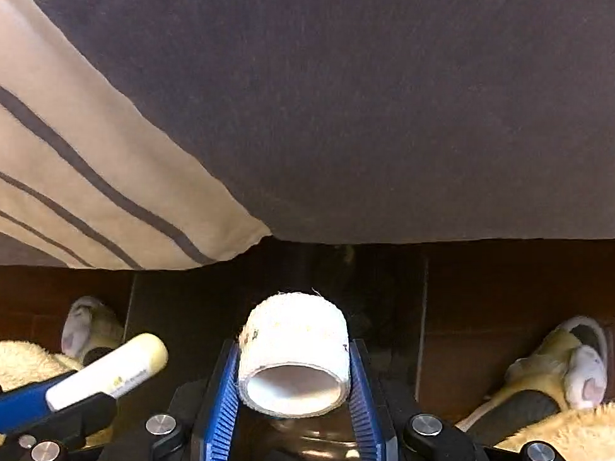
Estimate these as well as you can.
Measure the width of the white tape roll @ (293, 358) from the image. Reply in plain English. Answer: To grasp the white tape roll @ (293, 358), the gripper must open about 3.1 cm.
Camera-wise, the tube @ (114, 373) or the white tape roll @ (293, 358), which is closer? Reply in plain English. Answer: In the comparison between the tube @ (114, 373) and the white tape roll @ (293, 358), the closer to the camera is the white tape roll.
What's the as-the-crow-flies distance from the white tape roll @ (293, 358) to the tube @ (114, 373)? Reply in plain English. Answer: Straight-line distance, the white tape roll @ (293, 358) to the tube @ (114, 373): 10.4 cm.
